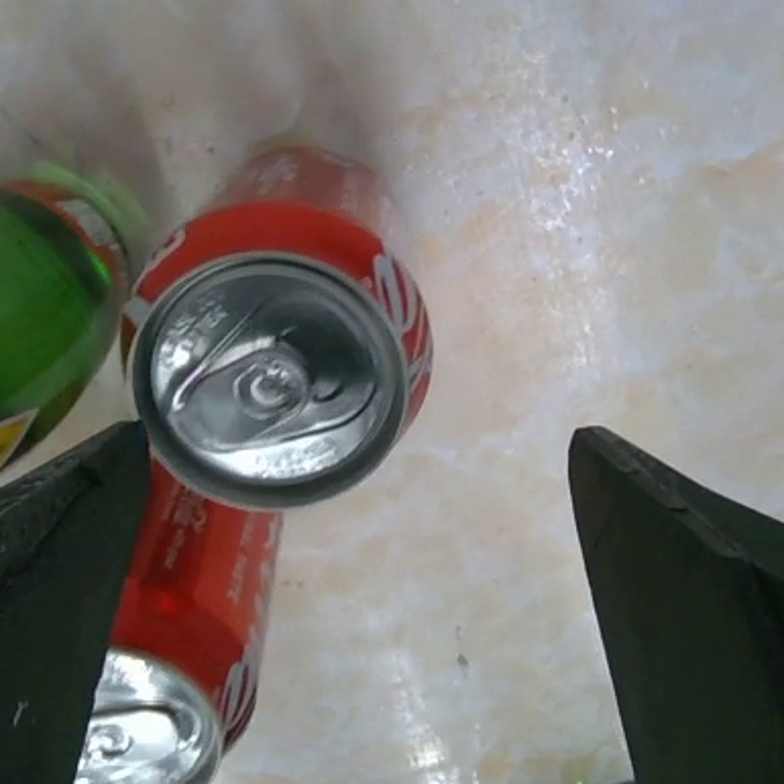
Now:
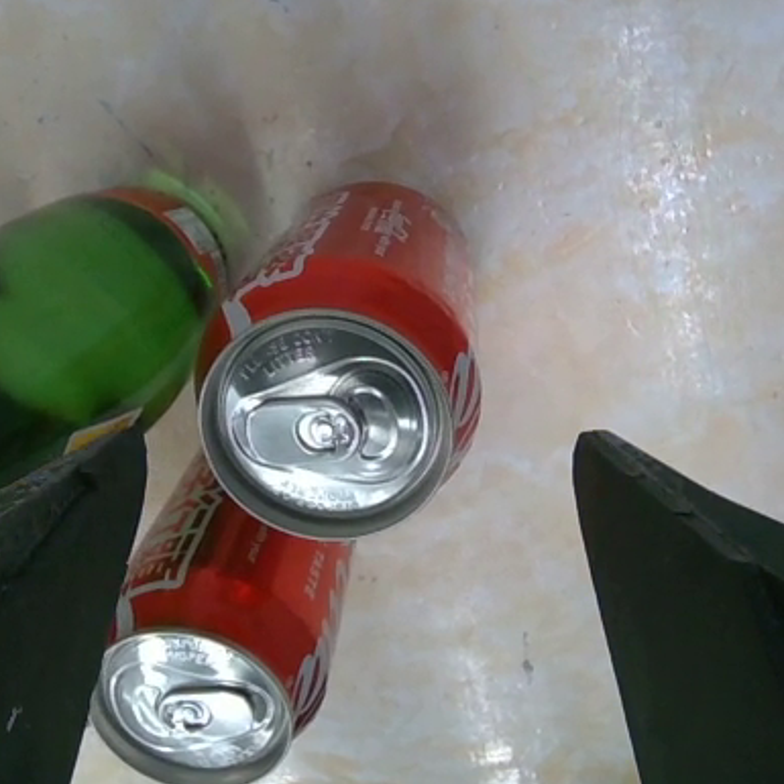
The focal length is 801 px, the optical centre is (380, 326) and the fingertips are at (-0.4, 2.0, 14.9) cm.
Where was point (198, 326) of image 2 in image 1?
[96, 320]
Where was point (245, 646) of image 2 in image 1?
[167, 659]
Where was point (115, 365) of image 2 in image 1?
[2, 364]
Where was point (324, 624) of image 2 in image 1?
[251, 630]
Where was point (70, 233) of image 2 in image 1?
out of view
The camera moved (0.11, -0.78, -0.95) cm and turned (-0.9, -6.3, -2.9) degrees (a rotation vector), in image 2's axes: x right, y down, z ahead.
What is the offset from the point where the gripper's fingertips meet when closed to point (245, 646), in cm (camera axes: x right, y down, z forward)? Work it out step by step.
Match in image 1: (167, 659)
Lens distortion: small
With the camera's turn undone = (167, 659) rotated by (0.9, 6.3, 2.9) degrees = (244, 628)
Shift in y = 628 − 646 = -18 px
Pixels from centre = 628 − 326 = 302 px
Depth = (focal length × move down − pixels from centre × move ahead) / shift = (801 × (-0.78) − 302 × (-0.95)) / (-18) = (-624.78 − (-286.9)) / (-18) = -337.88 / (-18) = 18.8 cm
Right of the camera = (x − centre x) × depth / focal length = (245 − 380) × 18.8 / 801 = -3.2 cm
Down from the camera = (y − centre y) × depth / focal length = (646 − 326) × 18.8 / 801 = 7.5 cm
From the fingertips = (right, down, depth) − fingertips = (-3.2, 7.5, 18.8) − (-0.4, 2.0, 14.9) = (-2.8, 5.5, 3.9) cm
Between the fingers? no
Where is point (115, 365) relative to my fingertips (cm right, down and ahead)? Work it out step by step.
Match in image 1: (2, 364)
Lens distortion: small
With the camera's turn undone = (2, 364) rotated by (0.9, 6.3, 2.9) degrees = (104, 334)
Shift in y = 334 − 365 = -31 px
Pixels from centre = 334 − 326 = 8 px
Depth = (focal length × move down − pixels from centre × move ahead) / shift = (801 × (-0.78) − 8 × (-0.95)) / (-31) = (-624.78 − (-7.6)) / (-31) = -617.18 / (-31) = 19.9 cm
Right of the camera = (x − centre x) × depth / focal length = (115 − 380) × 19.9 / 801 = -6.6 cm
Down from the camera = (y − centre y) × depth / focal length = (365 − 326) × 19.9 / 801 = 1.0 cm
From the fingertips = (right, down, depth) − fingertips = (-6.6, 1.0, 19.9) − (-0.4, 2.0, 14.9) = (-6.2, -1.0, 5.0) cm
Between the fingers? no
